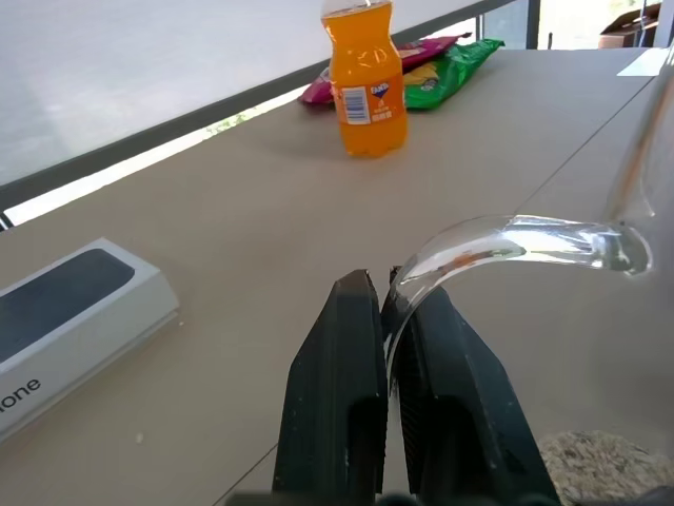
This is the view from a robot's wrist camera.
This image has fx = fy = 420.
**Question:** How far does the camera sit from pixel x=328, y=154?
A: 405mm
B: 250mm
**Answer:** A

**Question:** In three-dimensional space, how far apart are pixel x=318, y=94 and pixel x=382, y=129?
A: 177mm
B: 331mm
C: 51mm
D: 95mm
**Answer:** A

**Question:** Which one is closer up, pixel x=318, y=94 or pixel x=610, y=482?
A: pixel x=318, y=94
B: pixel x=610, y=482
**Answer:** B

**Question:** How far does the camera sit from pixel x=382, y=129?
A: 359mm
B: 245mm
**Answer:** A

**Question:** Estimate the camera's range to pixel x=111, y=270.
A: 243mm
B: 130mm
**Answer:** A

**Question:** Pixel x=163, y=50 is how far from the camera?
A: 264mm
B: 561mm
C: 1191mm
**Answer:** B

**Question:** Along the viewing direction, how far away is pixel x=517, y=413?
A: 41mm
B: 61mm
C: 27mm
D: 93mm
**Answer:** B

